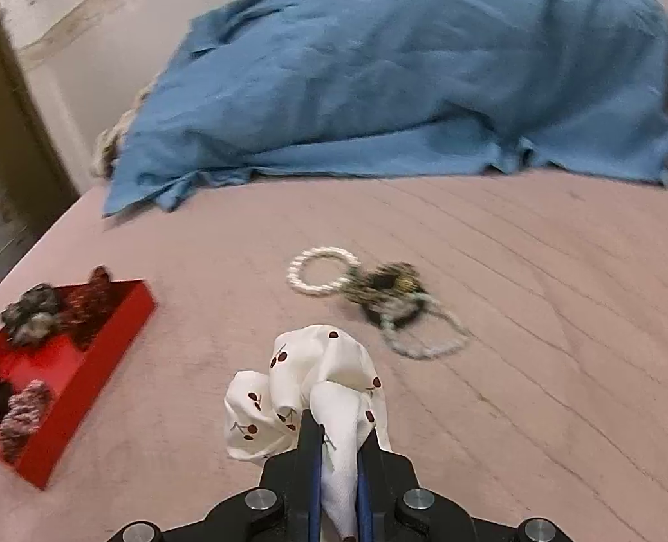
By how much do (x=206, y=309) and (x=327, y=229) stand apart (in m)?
0.161

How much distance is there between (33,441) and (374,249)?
0.357 meters

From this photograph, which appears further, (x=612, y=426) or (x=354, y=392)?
(x=612, y=426)

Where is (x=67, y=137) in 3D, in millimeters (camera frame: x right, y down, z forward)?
(-926, -501, 1104)

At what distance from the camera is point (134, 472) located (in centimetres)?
23.0

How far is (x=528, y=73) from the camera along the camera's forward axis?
0.445 meters

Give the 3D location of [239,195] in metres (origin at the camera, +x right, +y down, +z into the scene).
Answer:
(-0.145, -0.117, 0.589)

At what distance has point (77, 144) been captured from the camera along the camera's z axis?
45.05 inches

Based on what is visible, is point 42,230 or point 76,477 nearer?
point 76,477

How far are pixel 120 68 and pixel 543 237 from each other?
3.886 feet

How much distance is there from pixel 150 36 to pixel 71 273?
2.445ft

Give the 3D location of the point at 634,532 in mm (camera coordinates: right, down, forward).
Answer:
(162, 131, 127)

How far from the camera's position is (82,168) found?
118.1 cm

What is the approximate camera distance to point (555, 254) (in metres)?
0.323

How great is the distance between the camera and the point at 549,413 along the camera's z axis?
0.206 metres

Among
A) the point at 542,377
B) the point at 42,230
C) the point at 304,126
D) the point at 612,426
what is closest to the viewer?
the point at 612,426

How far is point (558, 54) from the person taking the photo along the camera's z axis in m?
0.422

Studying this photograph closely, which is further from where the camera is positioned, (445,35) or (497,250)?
(445,35)

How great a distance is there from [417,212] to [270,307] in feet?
0.638

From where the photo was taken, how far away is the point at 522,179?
44.6 cm

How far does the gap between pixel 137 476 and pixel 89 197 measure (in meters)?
0.830

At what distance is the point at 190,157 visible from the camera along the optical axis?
648 millimetres

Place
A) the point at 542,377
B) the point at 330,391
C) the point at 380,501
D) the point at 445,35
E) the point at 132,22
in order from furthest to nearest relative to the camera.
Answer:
the point at 132,22
the point at 445,35
the point at 542,377
the point at 330,391
the point at 380,501
